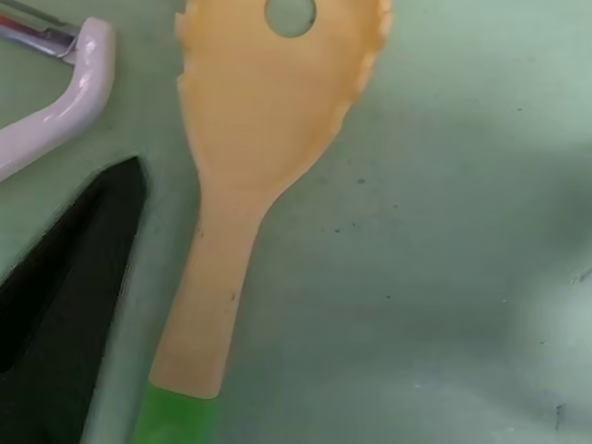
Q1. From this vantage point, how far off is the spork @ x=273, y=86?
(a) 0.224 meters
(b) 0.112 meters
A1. b

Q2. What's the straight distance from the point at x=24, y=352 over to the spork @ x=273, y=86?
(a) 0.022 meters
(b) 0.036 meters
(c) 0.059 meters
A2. c

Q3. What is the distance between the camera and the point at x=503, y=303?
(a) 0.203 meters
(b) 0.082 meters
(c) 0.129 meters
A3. c

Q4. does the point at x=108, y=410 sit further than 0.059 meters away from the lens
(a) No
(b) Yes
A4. b

